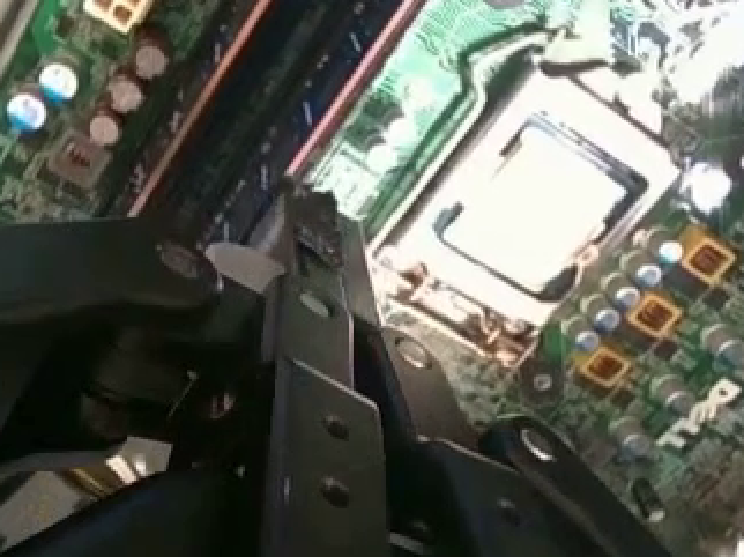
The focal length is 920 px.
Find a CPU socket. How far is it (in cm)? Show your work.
Position in the image: (527, 209)
Edges: (447, 289), (618, 108)
Apparent size = √((618 - 447)² + (289 - 108)²) = 249 px
Actual size ≈ 5.7 cm
Depth = focal length · actual size / apparent size = 920 · 5.7 / 249 = 21.1 cm
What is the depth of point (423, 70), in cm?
20.0
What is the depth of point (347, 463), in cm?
8.7
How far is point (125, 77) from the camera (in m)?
0.187
